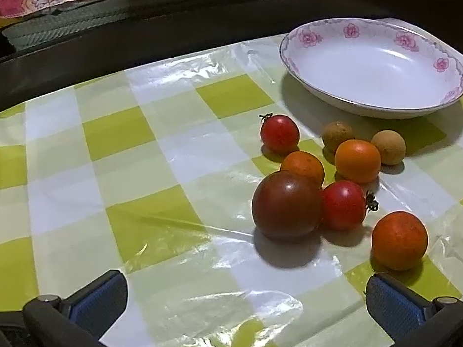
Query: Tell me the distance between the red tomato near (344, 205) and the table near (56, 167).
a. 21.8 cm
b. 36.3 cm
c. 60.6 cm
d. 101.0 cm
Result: a
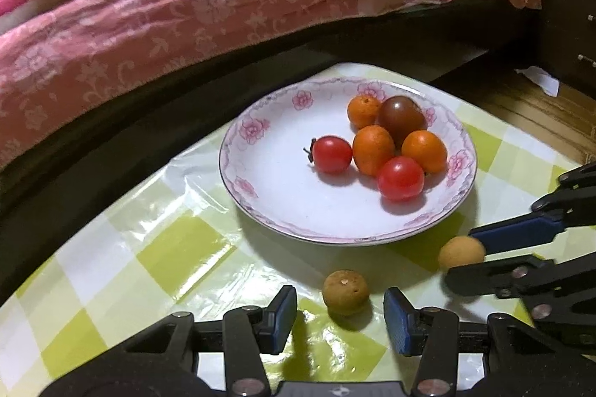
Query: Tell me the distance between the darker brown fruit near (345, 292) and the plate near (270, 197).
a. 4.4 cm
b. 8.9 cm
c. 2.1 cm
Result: b
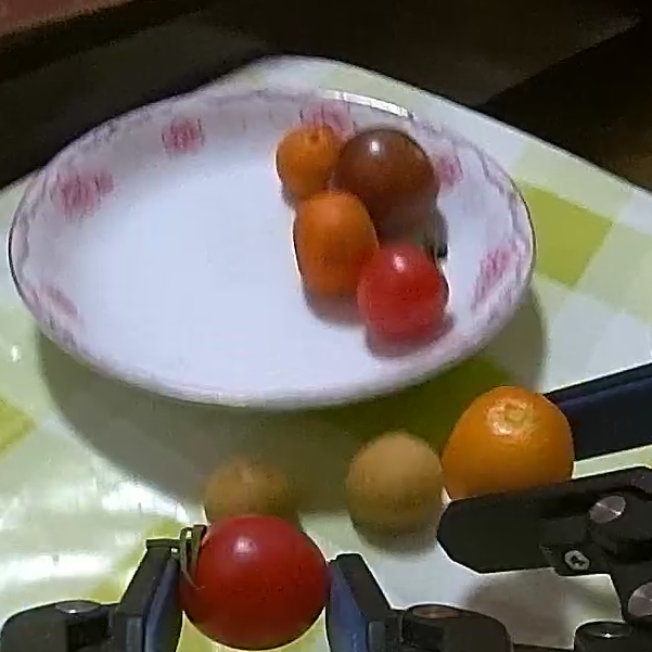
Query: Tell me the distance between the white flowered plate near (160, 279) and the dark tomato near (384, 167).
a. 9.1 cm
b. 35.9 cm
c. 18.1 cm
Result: a
